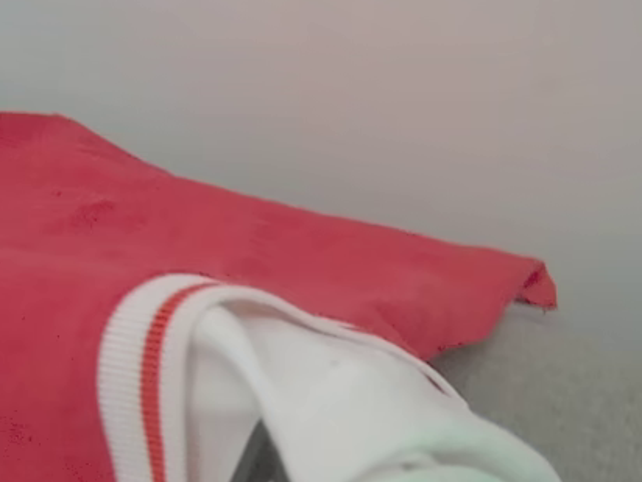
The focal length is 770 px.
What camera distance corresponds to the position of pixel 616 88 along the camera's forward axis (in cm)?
38.2

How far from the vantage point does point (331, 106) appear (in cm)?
44.5

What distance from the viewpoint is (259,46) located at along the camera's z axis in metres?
0.44

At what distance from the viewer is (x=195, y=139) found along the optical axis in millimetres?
496

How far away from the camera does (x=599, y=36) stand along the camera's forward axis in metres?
0.37

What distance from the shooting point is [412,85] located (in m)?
0.42

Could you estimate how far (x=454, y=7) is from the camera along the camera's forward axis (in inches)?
15.17

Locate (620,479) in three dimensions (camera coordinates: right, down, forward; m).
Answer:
(0.094, 0.075, 0.241)

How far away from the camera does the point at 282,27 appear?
42.6 cm

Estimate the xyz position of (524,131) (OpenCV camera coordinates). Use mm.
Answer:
(106, -56, 414)

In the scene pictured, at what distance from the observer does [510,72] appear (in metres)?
0.40
